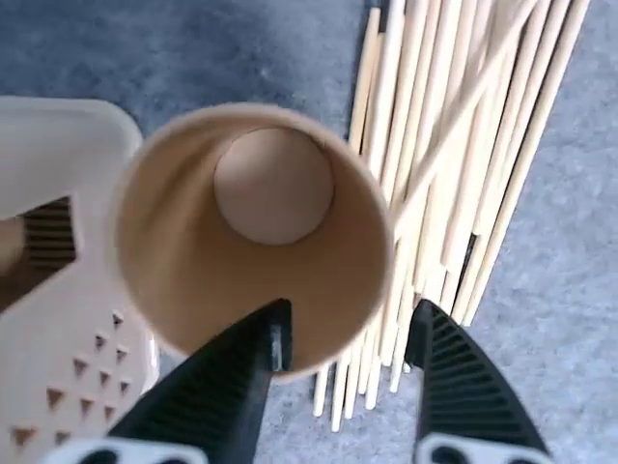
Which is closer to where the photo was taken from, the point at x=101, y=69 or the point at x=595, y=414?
Should be the point at x=101, y=69.

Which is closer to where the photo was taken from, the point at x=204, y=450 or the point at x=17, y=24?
Should be the point at x=204, y=450.

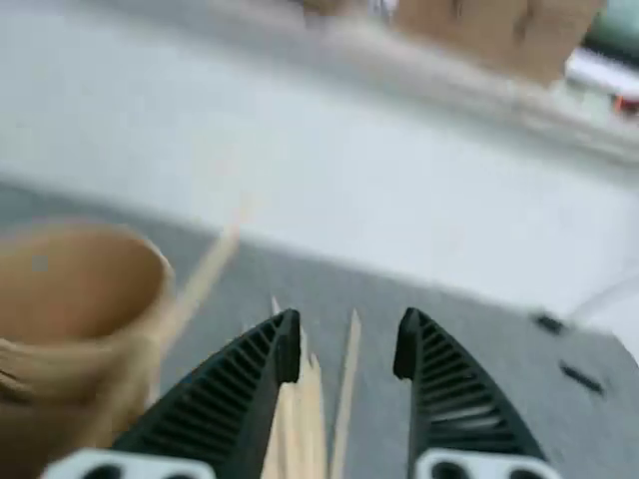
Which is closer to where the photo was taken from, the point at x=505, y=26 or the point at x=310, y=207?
Should be the point at x=505, y=26.

